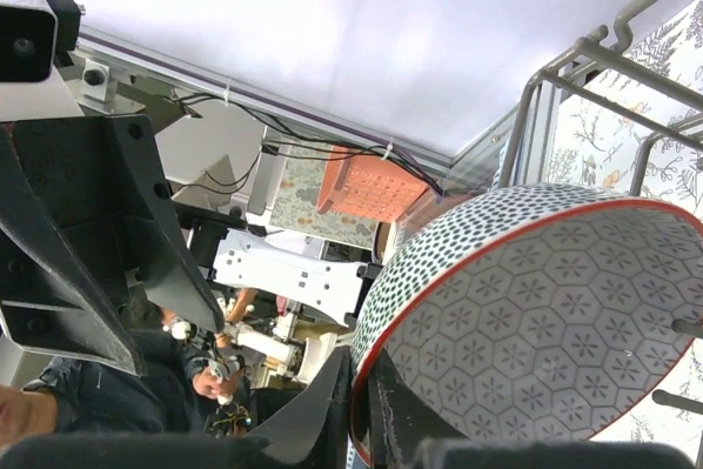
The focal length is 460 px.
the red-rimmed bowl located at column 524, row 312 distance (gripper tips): 6.2 centimeters
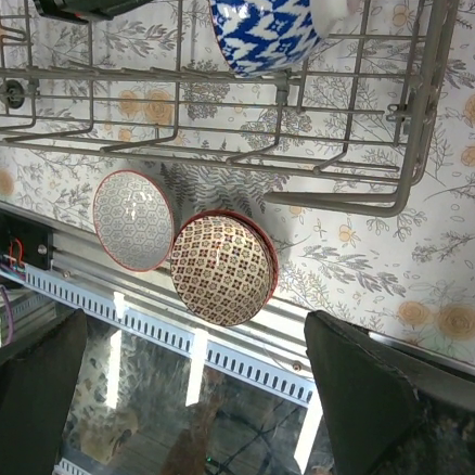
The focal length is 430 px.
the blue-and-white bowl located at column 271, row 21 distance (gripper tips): 15.1 centimeters
